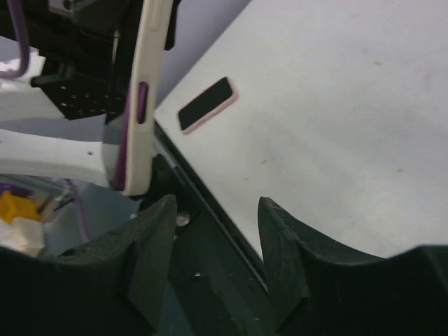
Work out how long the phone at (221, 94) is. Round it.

15 cm.

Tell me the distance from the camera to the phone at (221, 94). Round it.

59 cm.

